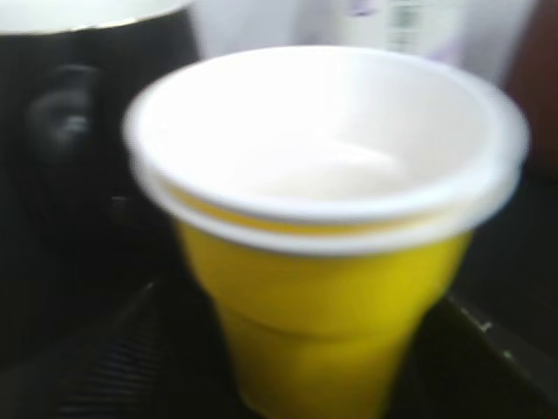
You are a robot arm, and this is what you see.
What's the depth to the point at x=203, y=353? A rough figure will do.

5 in.

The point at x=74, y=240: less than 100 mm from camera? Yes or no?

No.

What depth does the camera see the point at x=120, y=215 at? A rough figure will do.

6 in.

